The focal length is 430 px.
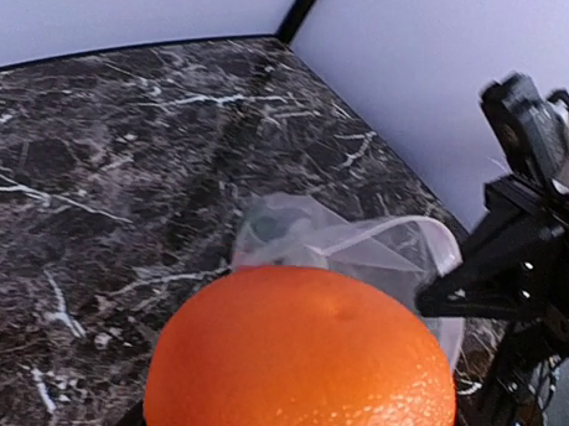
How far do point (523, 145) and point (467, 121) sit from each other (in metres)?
0.60

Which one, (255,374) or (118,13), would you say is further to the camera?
(118,13)

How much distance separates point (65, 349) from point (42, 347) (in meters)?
0.02

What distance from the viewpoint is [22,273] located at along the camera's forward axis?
33.1 cm

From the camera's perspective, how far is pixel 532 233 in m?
0.20

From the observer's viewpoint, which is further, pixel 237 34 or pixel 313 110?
pixel 237 34

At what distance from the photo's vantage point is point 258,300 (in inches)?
3.30

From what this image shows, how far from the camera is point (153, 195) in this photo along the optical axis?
455 mm

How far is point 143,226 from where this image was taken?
426mm

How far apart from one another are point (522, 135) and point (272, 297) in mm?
161

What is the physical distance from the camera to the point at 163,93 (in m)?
0.56

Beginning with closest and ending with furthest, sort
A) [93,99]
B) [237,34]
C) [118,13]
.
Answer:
[93,99], [118,13], [237,34]

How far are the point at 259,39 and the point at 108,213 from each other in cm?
53.9

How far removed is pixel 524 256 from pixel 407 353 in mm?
161

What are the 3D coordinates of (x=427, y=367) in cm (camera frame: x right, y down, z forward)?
(2.8, 3.1, 7.8)

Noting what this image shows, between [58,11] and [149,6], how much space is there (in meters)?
0.16

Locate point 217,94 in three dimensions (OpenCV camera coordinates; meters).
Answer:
(-0.102, -0.178, 0.622)

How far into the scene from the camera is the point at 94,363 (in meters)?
0.32

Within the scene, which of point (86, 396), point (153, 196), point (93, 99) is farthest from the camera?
point (93, 99)

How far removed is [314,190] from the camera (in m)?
0.59

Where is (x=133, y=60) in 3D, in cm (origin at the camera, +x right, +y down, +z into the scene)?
(-22.7, -22.6, 58.0)

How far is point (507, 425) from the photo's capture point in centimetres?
48.2

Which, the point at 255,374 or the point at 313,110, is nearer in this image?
the point at 255,374
